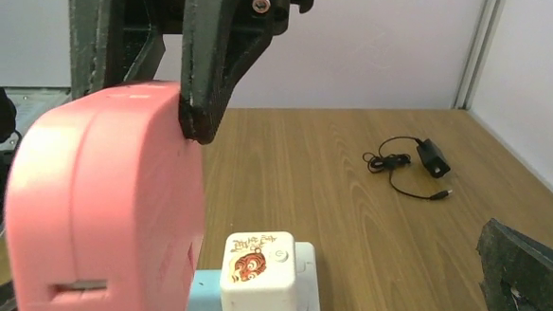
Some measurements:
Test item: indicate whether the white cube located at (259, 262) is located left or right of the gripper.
left

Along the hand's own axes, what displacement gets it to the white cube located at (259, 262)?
Left: 35 millimeters, down: 149 millimeters, forward: 135 millimeters

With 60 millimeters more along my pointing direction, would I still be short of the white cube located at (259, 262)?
Yes

